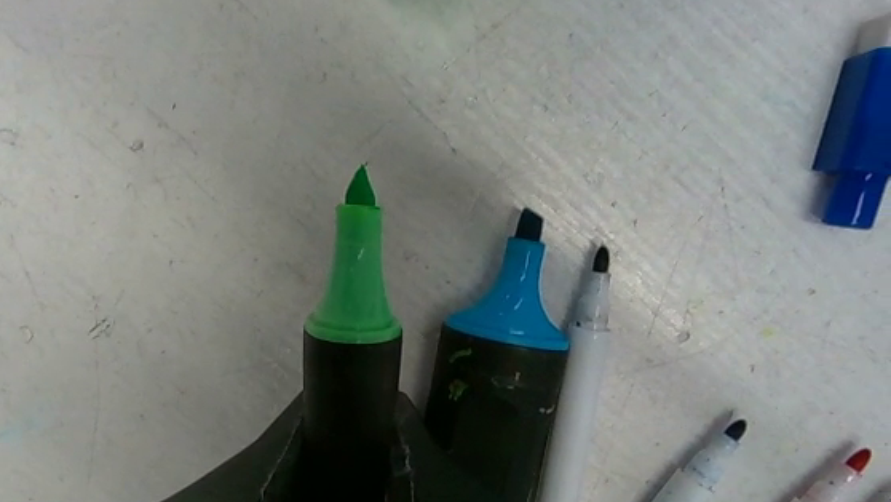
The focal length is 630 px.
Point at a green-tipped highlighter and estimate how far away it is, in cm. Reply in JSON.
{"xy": [353, 331], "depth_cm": 11.0}
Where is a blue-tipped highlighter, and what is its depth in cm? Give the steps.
Pixel: (502, 352)
Edge pixels: (440, 343), (562, 368)
Apparent size = sqrt((562 - 440)^2 + (368 - 343)^2) = 125 px
Physical size: about 2.6 cm
Distance from the camera = focal length * physical size / apparent size = 630 * 2.6 / 125 = 13.1 cm
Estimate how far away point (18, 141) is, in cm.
14.7
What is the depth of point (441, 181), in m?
0.14
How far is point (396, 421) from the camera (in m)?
0.12
